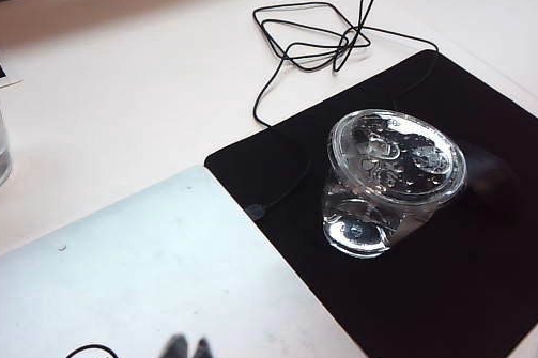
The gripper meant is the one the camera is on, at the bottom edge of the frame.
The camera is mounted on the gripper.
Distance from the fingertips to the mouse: 42.9 cm.
